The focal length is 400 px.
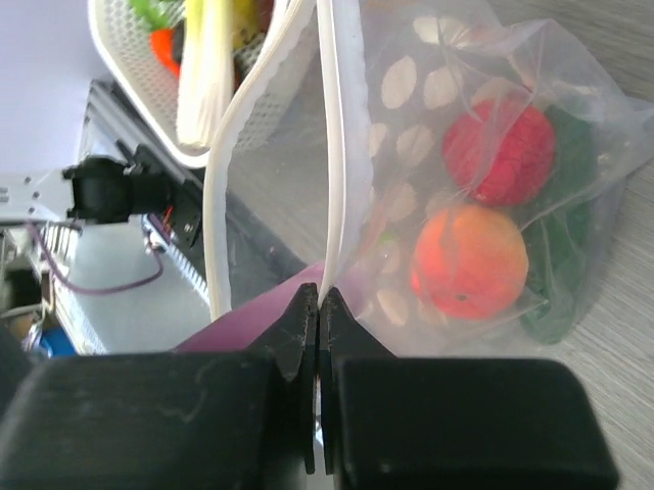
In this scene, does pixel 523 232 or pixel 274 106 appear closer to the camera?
pixel 523 232

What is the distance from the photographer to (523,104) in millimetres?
285

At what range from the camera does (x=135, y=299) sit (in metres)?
0.725

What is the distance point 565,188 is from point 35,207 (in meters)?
0.536

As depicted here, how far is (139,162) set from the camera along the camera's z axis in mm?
641

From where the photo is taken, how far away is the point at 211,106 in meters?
0.355

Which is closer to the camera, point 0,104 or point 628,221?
point 628,221

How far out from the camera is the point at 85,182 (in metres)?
0.490

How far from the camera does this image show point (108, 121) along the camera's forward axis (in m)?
0.712

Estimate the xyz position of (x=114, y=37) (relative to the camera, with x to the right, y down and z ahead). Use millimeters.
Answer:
(-294, -286, 545)

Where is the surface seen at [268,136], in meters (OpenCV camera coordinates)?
(-0.071, -0.127, 0.470)

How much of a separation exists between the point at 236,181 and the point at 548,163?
366 mm

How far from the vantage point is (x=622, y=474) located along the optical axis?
0.293 m

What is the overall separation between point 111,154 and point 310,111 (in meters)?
0.470

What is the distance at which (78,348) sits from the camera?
92.9 centimetres

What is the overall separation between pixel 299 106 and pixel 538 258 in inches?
11.29
